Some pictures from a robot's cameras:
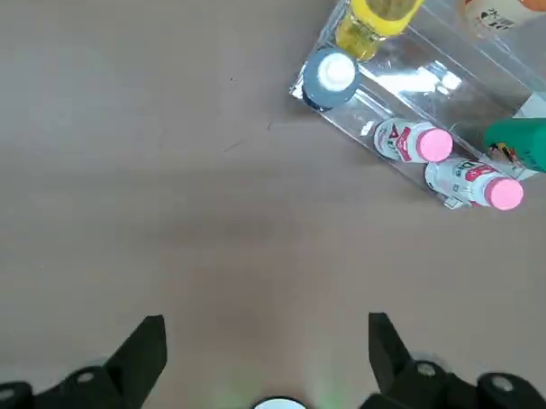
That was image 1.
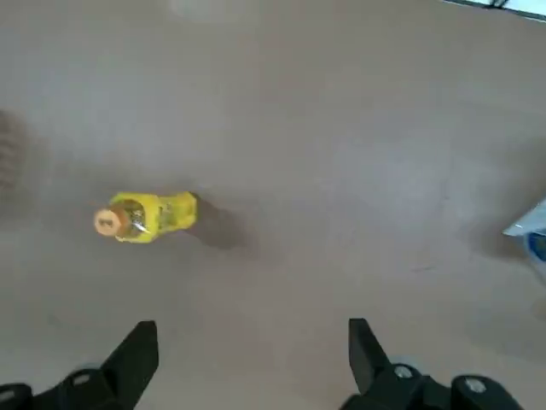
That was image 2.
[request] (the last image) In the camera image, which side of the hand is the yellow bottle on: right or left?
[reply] left
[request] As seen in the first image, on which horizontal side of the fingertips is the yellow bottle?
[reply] right
